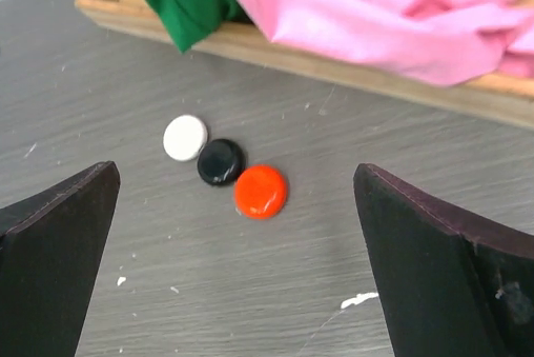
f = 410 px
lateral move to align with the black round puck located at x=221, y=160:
0.7 inches left.
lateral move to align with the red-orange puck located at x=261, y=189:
0.8 inches right.
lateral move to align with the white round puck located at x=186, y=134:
2.1 inches left.
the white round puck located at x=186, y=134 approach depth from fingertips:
7.4 inches.
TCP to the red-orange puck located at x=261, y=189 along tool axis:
4.4 inches.
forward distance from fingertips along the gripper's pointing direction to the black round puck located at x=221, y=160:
5.8 inches.
